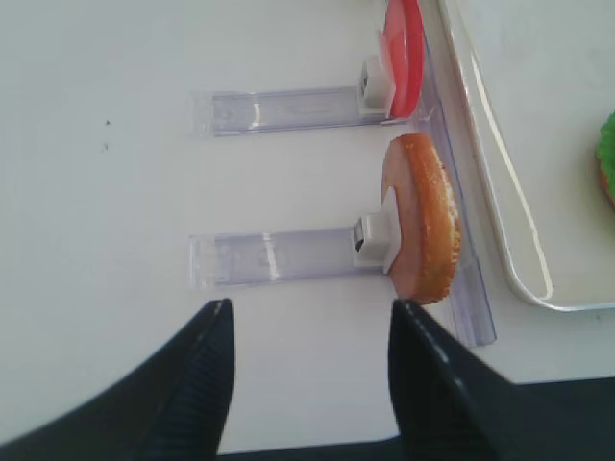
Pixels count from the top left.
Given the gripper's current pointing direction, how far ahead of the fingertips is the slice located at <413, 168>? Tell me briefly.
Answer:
About 4.6 inches, forward only.
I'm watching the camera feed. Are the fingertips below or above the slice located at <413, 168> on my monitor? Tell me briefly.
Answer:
The fingertips appear below the slice located at <413, 168> in the image.
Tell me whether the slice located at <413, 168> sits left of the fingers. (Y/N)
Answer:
N
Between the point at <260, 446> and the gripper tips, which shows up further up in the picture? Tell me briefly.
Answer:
The gripper tips are further up in the picture.
